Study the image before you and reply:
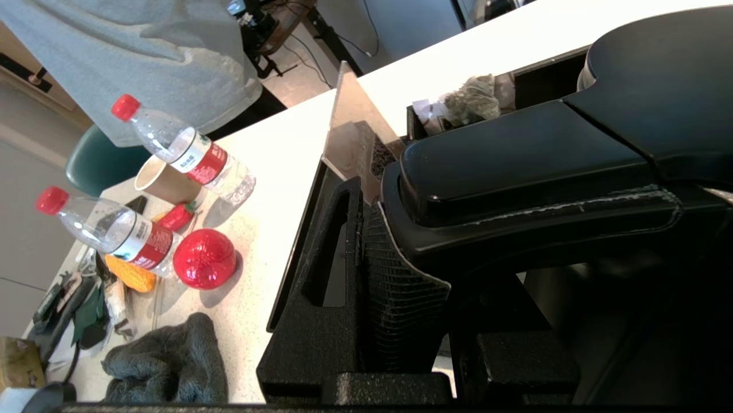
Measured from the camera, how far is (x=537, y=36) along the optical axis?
1.420 ft

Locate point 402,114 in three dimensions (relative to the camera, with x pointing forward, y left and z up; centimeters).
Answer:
(48.3, -4.6, 12.6)

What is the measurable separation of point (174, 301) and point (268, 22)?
0.851m

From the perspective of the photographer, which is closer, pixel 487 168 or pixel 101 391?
pixel 487 168

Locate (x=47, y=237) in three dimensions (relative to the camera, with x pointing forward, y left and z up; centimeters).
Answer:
(165.6, 143.9, -11.5)

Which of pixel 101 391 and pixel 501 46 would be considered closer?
pixel 501 46

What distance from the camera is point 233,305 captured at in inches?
19.05

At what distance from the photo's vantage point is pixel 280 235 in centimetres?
50.7

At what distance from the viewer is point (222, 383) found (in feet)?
1.360

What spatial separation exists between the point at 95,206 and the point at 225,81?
54.1 cm

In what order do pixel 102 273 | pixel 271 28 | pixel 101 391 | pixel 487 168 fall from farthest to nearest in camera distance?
pixel 271 28, pixel 102 273, pixel 101 391, pixel 487 168

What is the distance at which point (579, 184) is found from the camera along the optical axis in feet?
0.212

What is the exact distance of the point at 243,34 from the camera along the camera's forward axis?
1.046m

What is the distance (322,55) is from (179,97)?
96.9 cm

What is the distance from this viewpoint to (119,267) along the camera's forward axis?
0.605m

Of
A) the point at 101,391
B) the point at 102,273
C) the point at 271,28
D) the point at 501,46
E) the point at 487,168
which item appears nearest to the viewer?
the point at 487,168

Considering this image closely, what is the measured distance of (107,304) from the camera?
592mm

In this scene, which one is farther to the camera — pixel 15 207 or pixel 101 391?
pixel 15 207

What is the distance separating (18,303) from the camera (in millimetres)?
1489

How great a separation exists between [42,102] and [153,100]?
1.607 m

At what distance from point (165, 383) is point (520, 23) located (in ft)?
2.009

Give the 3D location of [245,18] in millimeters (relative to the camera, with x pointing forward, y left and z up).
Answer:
(1055, 348, 551)

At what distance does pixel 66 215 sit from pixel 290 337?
50.1cm
